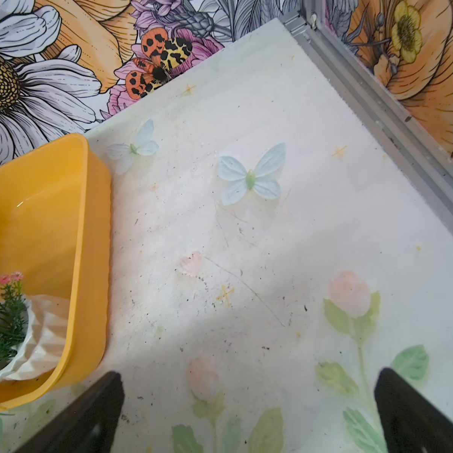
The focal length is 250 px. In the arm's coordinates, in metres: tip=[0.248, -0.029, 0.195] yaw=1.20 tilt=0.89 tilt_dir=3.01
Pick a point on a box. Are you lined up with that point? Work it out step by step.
Box: pixel (94, 235)
Spot straight below the gripper: (299, 361)
Offset right in the image ≈ -0.259 m
Offset up in the image ≈ 0.143 m
Image right, in the arm's axes = (cos(yaw), sin(yaw)) = (cos(1.20), sin(1.20)) = (0.362, 0.932)
Image up, in the arm's axes = (-sin(yaw), cos(yaw)) = (-0.932, 0.362)
Move = offset right × image right + offset up × image up = -0.259 × (0.362, 0.932) + 0.143 × (-0.932, 0.362) = (-0.227, -0.190) m
Goal = tip + move = (0.248, -0.029) + (-0.227, -0.190) = (0.021, -0.219) m
Distance to move = √((-0.227)² + (-0.190)²) = 0.296 m
Lined up (within 0.02 m)? 0.296 ≥ 0.02, so no
